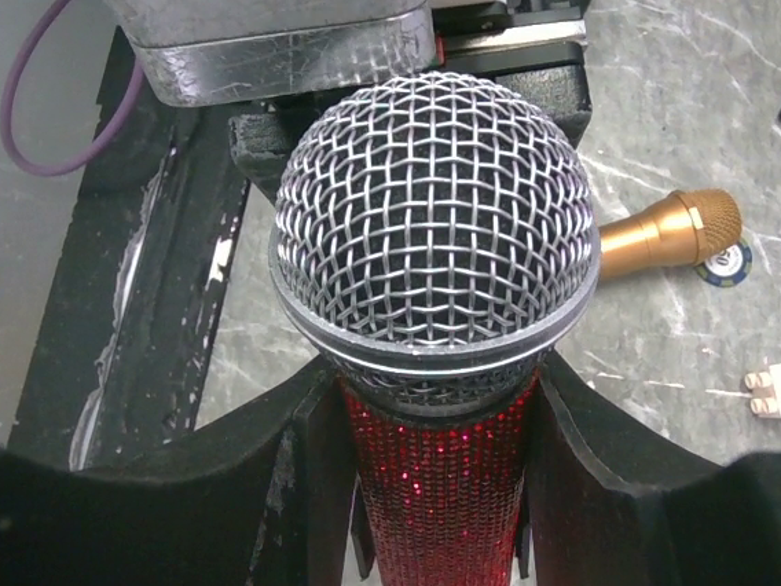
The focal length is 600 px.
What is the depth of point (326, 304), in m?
0.077
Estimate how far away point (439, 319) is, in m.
0.074
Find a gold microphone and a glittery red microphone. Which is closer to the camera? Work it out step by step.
Gold microphone: pixel (670, 233), depth ≈ 37.1 cm
Glittery red microphone: pixel (443, 500), depth ≈ 11.1 cm
Compare the depths: 11.1 < 37.1
Closer to the camera: glittery red microphone
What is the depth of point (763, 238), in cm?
41.1
